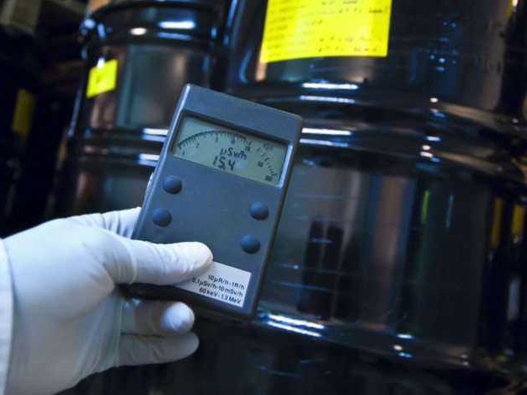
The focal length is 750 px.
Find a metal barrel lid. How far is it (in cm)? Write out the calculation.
Pixel: (153, 18)
Opposite edges: (82, 23), (214, 18)
Apparent size = √((214 - 82)² + (23 - 18)²) = 132 px
True size ≈ 52.3 cm
Distance from the camera = focal length · true size / apparent size = 750 · 52.3 / 132 = 297.2 cm
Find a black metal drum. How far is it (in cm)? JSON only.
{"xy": [130, 96], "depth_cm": 292.1}
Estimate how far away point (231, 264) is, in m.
1.891
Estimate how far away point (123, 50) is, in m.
3.007
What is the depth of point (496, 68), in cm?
223.9
